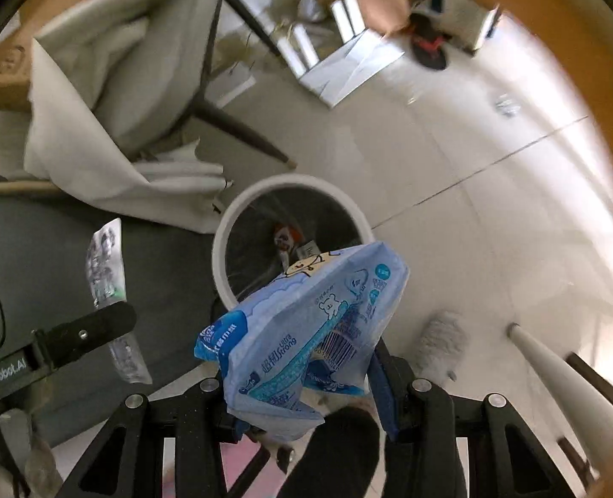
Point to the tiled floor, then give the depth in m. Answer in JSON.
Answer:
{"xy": [465, 217], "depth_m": 0.509}

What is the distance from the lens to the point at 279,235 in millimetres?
503

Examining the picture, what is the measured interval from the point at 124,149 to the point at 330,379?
14.23 inches

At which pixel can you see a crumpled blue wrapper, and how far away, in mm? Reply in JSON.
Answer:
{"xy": [304, 336], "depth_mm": 80}

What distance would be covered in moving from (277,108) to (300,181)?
412 millimetres

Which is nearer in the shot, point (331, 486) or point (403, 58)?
point (331, 486)

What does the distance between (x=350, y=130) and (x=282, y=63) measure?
30.7cm

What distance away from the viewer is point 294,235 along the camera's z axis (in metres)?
0.507

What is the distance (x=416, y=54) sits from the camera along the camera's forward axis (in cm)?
49.9

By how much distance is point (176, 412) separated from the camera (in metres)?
0.064

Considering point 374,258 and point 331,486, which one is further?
point 331,486

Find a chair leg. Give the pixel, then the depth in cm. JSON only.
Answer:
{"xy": [249, 132], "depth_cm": 40.3}

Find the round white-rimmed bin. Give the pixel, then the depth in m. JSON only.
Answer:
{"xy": [232, 226], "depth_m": 0.402}

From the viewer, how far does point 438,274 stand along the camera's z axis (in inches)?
21.03

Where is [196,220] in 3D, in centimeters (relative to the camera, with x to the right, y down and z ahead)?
(-26.3, -7.1, 58.8)

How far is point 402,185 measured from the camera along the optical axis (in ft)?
1.810

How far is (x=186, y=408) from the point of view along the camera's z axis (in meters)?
0.062

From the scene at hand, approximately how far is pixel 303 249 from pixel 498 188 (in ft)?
1.551

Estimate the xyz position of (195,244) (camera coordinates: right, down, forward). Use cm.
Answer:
(-27.4, -1.4, 61.1)

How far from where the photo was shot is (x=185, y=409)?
6.1cm
